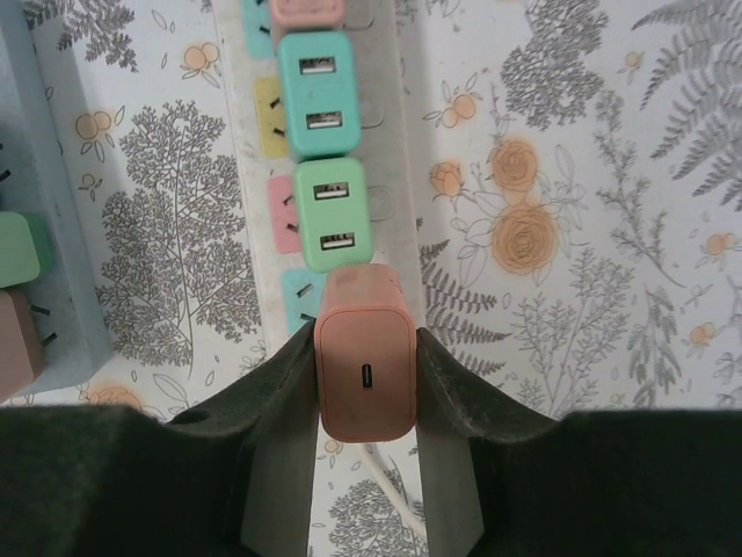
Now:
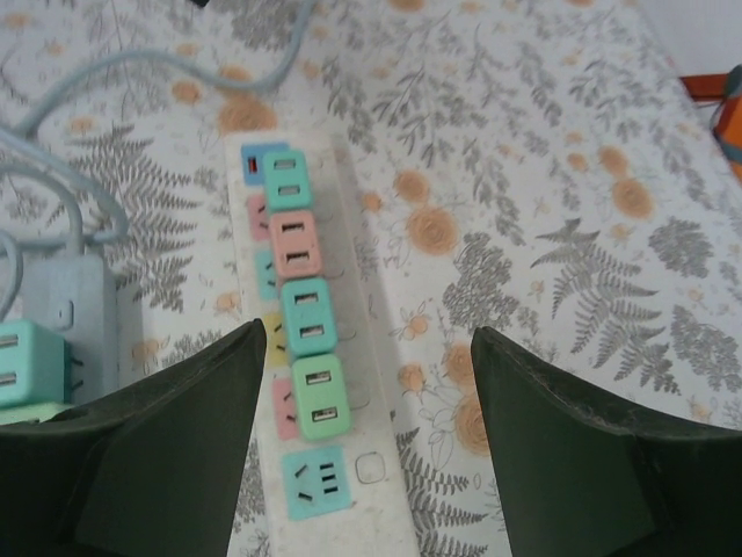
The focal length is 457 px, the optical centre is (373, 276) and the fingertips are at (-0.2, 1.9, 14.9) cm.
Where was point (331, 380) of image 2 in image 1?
[348, 195]
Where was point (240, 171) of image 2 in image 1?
out of view
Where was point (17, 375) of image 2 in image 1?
out of view
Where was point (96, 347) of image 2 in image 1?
[15, 123]
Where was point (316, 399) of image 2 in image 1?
[327, 220]
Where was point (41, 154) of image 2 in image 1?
out of view
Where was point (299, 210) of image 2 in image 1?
out of view
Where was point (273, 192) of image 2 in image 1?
out of view
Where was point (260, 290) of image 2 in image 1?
[248, 40]
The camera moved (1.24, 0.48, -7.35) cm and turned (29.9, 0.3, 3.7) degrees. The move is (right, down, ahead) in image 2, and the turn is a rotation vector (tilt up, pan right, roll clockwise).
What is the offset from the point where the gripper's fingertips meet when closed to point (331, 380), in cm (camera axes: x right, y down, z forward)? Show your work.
Match in image 1: (348, 195)
Lens distortion: small
With the camera's turn undone = (348, 195) rotated by (-29.9, -0.3, -3.7) degrees = (347, 443)
Disparity in y = 443 - 380 = 63 px
Pixels from centre = 443 - 276 = 167 px
Depth = (focal length · move down - pixels from centre · move ahead) / disparity = (457 · 0.48 - 167 · (-7.35)) / 63 = (219.36 - (-1227.45)) / 63 = 1446.81 / 63 = 23.0 cm
Right of the camera = (x - centre x) · depth / focal length = (331 - 373) · 23.0 / 457 = -2.1 cm
Down from the camera = (y - centre y) · depth / focal length = (380 - 276) · 23.0 / 457 = 5.2 cm
From the fingertips = (right, down, depth) - fingertips = (-2.1, 5.2, 23.0) - (-0.2, 1.9, 14.9) = (-1.9, 3.3, 8.1) cm
Is that point where the fingertips would close? no
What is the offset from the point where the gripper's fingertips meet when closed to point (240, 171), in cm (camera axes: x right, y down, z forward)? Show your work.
Match in image 1: out of view, so can't triangulate
Estimated depth ≈ 31.6 cm
Right of the camera = (x - centre x) · depth / focal length = (240 - 373) · 31.6 / 457 = -9.2 cm
Down from the camera = (y - centre y) · depth / focal length = (171 - 276) · 31.6 / 457 = -7.3 cm
From the fingertips = (right, down, depth) - fingertips = (-9.2, -7.3, 31.6) - (-0.2, 1.9, 14.9) = (-9.0, -9.2, 16.7) cm
Is that point where the fingertips would close? no
